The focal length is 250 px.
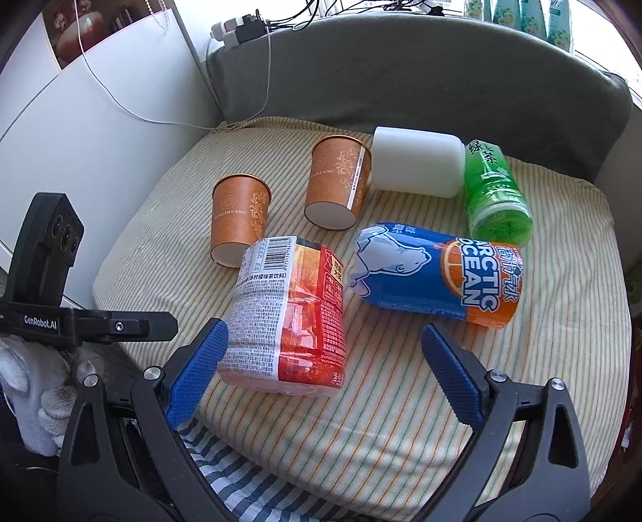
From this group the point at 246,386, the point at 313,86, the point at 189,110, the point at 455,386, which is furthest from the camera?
the point at 189,110

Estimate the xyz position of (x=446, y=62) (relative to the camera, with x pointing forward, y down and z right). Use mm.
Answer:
(242, -276, 178)

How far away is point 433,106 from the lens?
0.31 meters

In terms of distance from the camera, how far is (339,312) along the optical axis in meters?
0.16

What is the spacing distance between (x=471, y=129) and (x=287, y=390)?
42.1cm

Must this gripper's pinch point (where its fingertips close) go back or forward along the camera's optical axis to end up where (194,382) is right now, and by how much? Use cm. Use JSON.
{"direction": "back", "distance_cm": 5.7}

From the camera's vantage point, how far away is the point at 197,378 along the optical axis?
76 mm

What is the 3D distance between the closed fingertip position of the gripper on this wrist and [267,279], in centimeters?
4.5

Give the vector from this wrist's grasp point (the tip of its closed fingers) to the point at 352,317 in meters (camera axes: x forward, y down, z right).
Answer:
(0.074, 0.017, 0.024)

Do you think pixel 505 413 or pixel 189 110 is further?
pixel 189 110

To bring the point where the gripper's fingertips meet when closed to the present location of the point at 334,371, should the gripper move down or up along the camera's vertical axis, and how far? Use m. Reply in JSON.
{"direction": "down", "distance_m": 0.029}

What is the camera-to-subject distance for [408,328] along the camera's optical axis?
18.6cm

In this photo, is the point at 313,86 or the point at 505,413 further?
the point at 313,86

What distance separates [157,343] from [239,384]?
0.18m

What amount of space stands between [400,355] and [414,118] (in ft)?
1.18

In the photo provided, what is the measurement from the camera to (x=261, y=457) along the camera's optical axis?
0.15 meters

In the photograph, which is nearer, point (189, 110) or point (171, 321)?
point (171, 321)

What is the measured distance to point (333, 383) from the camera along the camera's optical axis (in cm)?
12.5

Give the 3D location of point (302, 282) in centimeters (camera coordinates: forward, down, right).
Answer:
(14.8, 1.7, -1.2)

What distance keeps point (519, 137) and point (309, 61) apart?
37.2 centimetres

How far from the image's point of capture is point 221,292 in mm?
248

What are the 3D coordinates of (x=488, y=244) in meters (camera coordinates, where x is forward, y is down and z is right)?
(0.147, -0.007, 0.118)

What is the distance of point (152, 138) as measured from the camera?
426 mm

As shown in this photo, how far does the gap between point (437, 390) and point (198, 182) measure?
464 mm

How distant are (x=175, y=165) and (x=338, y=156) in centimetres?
43.4

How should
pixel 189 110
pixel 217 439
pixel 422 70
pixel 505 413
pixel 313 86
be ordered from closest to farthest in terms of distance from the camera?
pixel 505 413 < pixel 217 439 < pixel 422 70 < pixel 313 86 < pixel 189 110

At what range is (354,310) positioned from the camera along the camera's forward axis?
0.21 m
